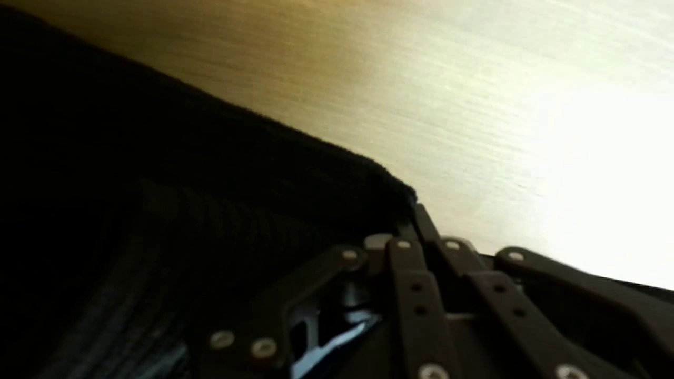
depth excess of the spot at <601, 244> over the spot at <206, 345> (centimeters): 18
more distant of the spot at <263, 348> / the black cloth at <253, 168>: black cloth at <253, 168>
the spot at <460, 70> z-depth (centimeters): 20
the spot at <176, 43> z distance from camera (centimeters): 19
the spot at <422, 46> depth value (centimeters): 19
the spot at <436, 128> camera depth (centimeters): 21
